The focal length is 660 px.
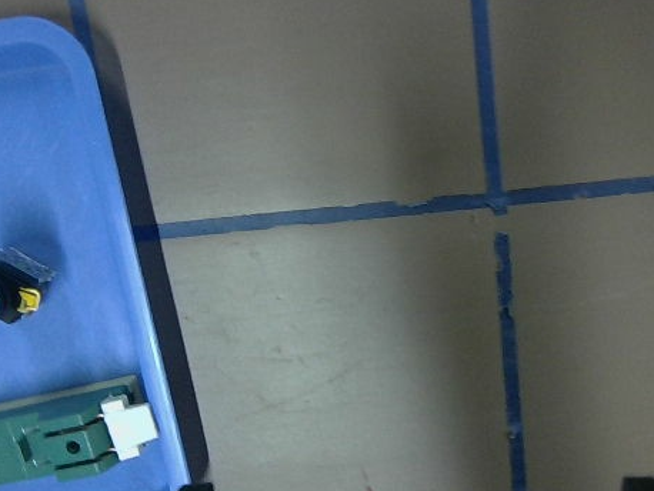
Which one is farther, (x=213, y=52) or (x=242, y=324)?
(x=242, y=324)

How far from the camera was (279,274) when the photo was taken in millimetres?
428

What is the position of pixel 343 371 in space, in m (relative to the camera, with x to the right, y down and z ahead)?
(0.011, 0.084, 0.438)

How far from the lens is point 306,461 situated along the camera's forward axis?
17.78 inches

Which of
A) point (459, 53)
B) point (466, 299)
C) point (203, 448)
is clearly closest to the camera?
point (459, 53)

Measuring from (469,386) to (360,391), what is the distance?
72mm

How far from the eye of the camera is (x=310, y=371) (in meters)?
0.440

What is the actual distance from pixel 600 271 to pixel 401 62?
0.602 feet

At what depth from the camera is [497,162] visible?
40.8 centimetres

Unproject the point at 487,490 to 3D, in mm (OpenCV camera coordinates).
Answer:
(111, 169, 449)

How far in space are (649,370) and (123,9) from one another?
0.403m

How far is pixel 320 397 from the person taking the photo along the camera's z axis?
44.3cm

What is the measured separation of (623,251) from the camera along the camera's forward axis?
1.359 ft

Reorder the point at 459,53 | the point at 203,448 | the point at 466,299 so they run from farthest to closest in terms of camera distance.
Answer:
the point at 203,448 → the point at 466,299 → the point at 459,53

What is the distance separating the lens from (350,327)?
432 millimetres

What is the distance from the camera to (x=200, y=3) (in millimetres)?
400

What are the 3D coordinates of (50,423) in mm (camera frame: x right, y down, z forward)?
(-164, 106, 402)

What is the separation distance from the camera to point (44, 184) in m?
0.425

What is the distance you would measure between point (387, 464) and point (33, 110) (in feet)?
1.057

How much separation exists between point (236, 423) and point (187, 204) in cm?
15.0

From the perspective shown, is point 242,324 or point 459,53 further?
point 242,324

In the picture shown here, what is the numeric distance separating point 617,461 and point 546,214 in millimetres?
180

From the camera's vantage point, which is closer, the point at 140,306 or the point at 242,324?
the point at 140,306
